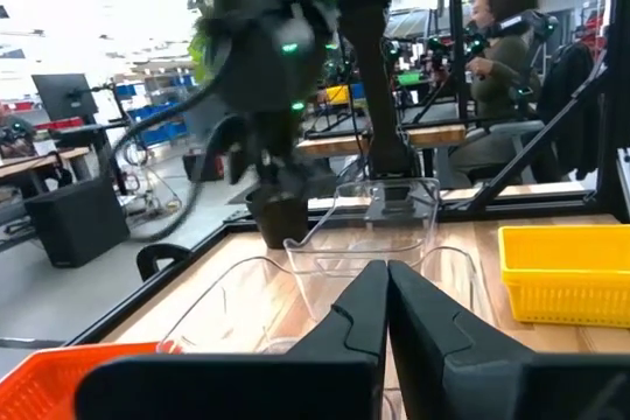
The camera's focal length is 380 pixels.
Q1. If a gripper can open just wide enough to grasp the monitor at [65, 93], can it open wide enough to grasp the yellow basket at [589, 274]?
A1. yes

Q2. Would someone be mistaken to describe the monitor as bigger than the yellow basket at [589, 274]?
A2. no

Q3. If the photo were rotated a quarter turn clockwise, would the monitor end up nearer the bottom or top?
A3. top

